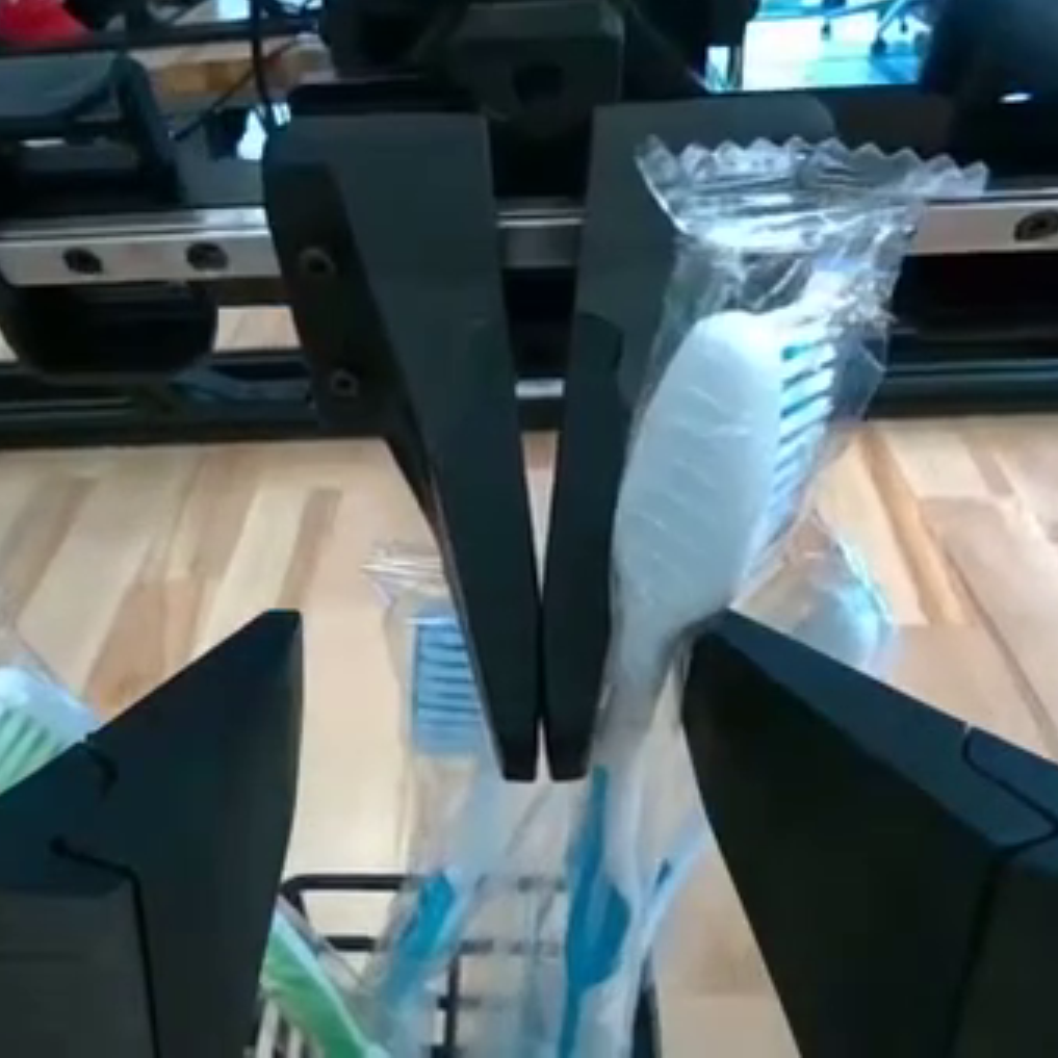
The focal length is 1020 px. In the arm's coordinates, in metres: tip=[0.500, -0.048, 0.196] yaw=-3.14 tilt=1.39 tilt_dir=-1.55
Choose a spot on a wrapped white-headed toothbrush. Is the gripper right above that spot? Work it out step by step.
Wrapped white-headed toothbrush: at (725, 432)
Spot straight below the gripper: (512, 684)
Gap right in the picture ≈ 0.021 m
Gap up in the picture ≈ -0.002 m
Picture right, in the arm's axes = (cos(yaw), sin(yaw)) = (cos(-3.14), sin(-3.14)) = (-1.000, -0.002)
Picture up, in the arm's axes = (-sin(yaw), cos(yaw)) = (0.002, -1.000)
Move = gap right × picture right + gap up × picture up = 0.021 × (-1.000, -0.002) + (-0.002) × (0.002, -1.000) = (-0.021, 0.002) m
New position = tip + move = (0.500, -0.048) + (-0.021, 0.002) = (0.479, -0.046) m
Length of the move = √((-0.021)² + 0.002²) = 0.021 m
Lined up (within 0.02 m)? 0.021 ≥ 0.02, so no
